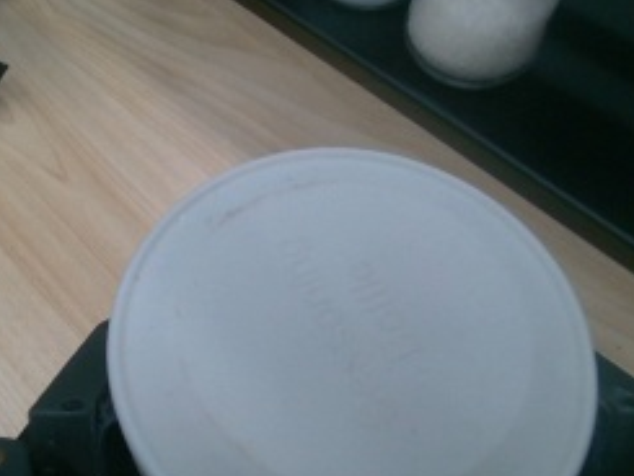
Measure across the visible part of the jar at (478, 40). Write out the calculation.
Physical span ≈ 5.8 cm
Edges: (410, 40), (539, 40)
Apparent span = 539 − 410 = 129 px
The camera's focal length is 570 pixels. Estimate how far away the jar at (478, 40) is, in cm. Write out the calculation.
Distance from the camera = focal length × physical span ÷ apparent span = 570 × 5.8 ÷ 129 = 25.6 cm
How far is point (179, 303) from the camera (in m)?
0.07
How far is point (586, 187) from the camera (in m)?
0.26
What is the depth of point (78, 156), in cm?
26.5
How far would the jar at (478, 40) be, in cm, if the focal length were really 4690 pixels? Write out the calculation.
Distance from the camera = focal length × physical span ÷ apparent span = 4690 × 5.8 ÷ 129 = 210.9 cm
